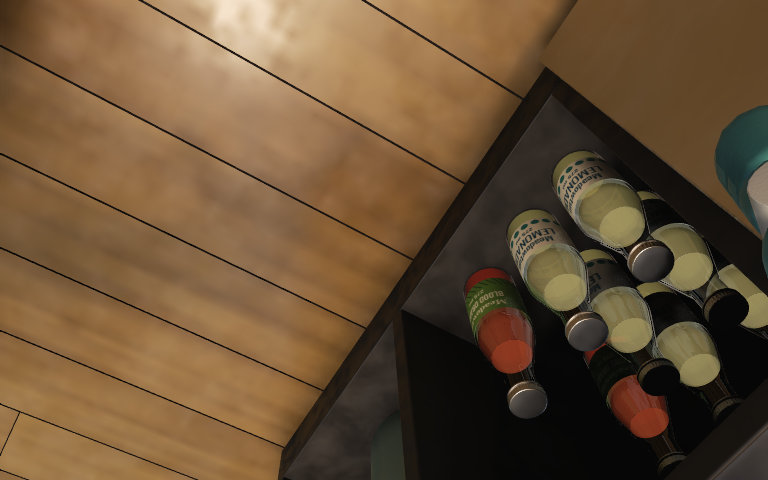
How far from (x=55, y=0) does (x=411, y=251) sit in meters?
0.44

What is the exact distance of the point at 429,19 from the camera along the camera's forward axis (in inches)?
25.62

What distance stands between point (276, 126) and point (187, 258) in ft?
0.62

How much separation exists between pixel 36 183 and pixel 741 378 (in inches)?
32.49

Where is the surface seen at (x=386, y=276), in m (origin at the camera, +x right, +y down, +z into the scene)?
(0.003, 0.042, 0.775)

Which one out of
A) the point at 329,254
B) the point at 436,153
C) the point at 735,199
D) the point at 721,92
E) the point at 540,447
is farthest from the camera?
the point at 329,254

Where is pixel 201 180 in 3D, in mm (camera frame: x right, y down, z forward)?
(-196, -64, 715)

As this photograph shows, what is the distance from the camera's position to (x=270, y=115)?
687 millimetres

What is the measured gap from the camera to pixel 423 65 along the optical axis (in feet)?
2.20

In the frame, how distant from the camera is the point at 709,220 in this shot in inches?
13.80

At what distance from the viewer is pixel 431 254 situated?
71.7 cm

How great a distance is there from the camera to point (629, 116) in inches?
16.13

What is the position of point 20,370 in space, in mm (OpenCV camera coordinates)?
(-445, 160, 815)

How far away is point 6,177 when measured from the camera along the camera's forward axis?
707 mm

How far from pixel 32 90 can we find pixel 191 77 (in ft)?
0.53

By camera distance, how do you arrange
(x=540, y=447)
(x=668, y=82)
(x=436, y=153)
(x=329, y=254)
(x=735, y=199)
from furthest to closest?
(x=329, y=254) → (x=436, y=153) → (x=540, y=447) → (x=668, y=82) → (x=735, y=199)

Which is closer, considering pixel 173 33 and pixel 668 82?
pixel 668 82

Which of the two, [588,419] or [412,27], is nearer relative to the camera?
[412,27]

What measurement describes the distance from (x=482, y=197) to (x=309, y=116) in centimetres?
19.7

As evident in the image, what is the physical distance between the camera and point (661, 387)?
54.3cm

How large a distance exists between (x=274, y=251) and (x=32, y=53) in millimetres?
312

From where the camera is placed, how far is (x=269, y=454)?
0.89 m

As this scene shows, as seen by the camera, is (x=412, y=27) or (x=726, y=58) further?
(x=412, y=27)
